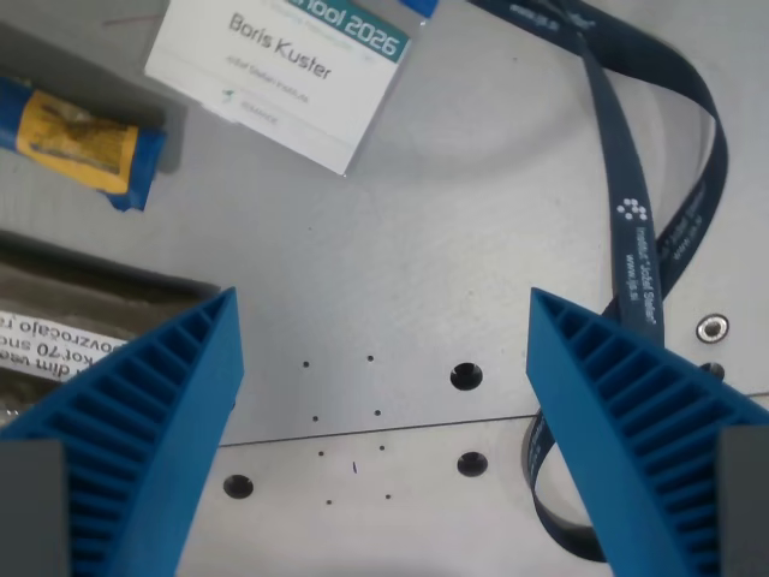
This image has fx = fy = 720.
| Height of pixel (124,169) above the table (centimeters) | 3 |
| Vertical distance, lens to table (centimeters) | 35 |
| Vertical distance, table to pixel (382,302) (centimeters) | 0 |
